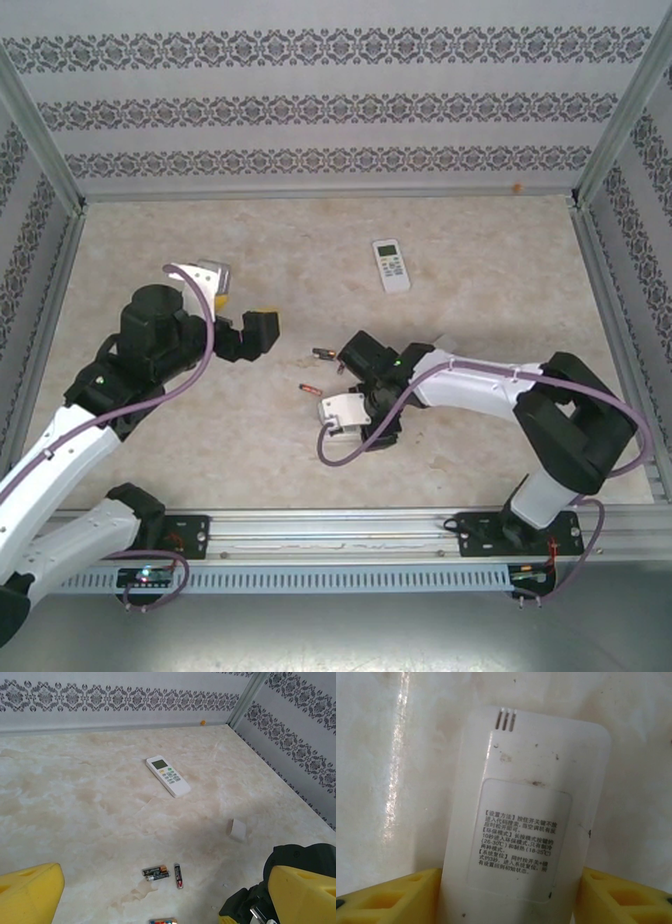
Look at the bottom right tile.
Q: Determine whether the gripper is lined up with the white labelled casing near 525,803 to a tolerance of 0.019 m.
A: No
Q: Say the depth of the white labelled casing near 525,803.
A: 0.077 m
